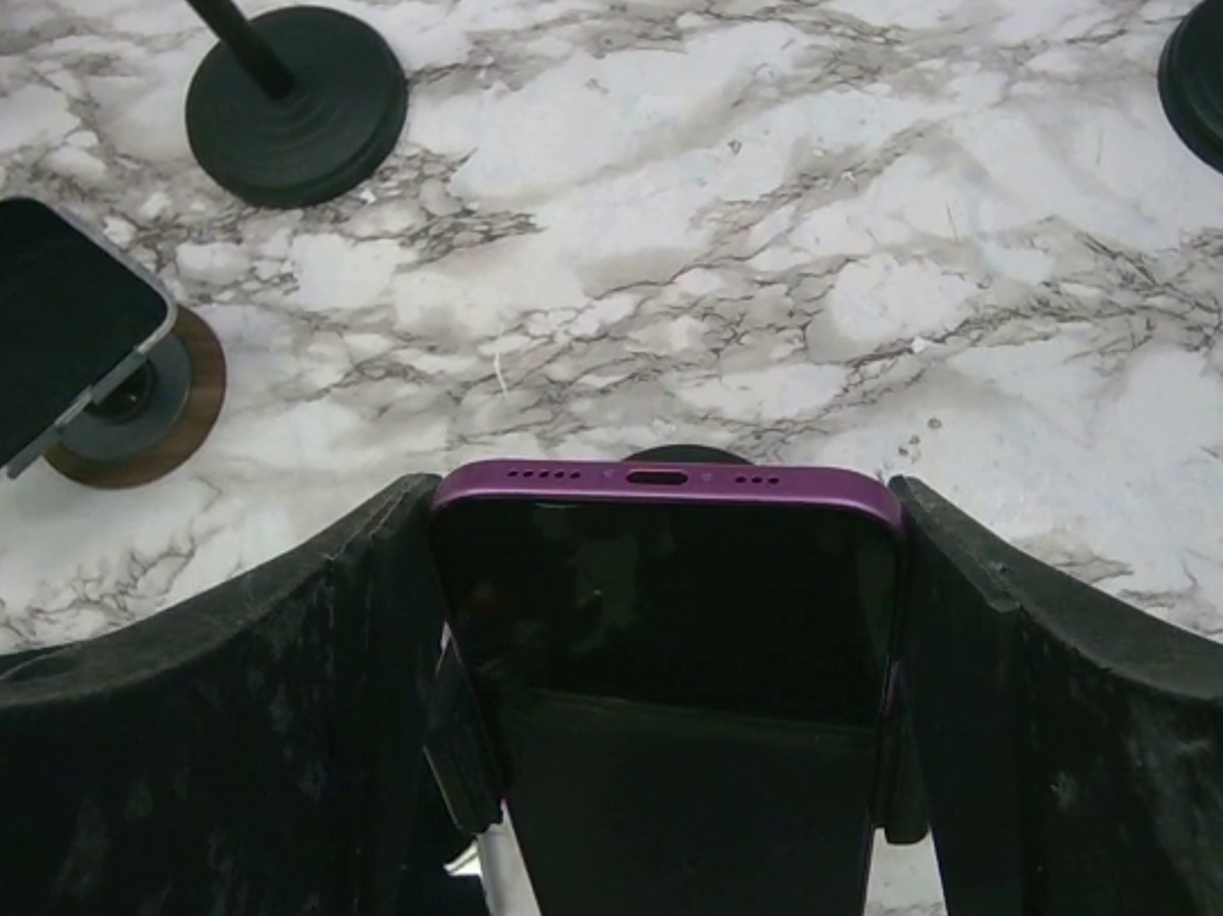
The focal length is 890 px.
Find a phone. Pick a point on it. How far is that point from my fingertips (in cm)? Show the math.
Where the fingertips would meet: pixel (667, 504), depth: about 14.9 cm
Phone: pixel (678, 635), depth: about 13.4 cm
Ahead = object depth - fingertip depth = 13.4 - 14.9 = -1.5 cm
Right of the fingertips: about 0.2 cm
Down from the fingertips: about 1.8 cm
Distance = sqrt(ahead^2 + right^2 + down^2) = sqrt((-1.5)^2 + 0.2^2 + 1.8^2) = 2.4 cm
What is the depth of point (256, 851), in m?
0.08
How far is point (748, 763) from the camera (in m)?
0.15
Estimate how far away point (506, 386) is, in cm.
41.1
